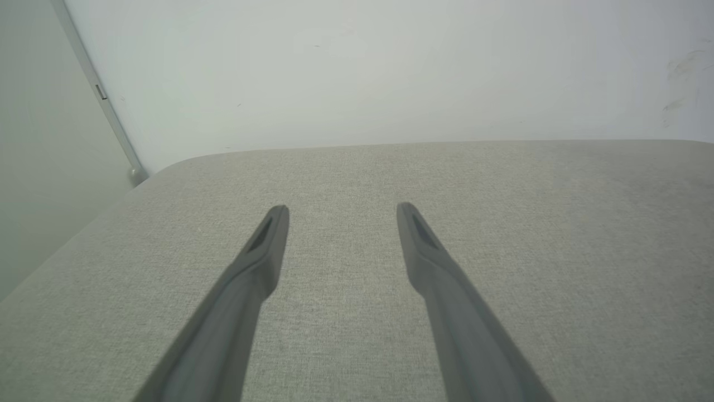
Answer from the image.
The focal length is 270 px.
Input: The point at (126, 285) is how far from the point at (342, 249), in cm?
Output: 20.8 centimeters
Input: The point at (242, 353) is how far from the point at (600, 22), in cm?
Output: 82.8 centimeters
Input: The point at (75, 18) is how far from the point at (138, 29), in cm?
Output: 15.8 centimeters
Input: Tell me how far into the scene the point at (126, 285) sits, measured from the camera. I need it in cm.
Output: 25.0 centimeters
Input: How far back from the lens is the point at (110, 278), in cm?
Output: 26.0 centimeters
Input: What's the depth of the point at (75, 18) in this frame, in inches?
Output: 23.0 inches
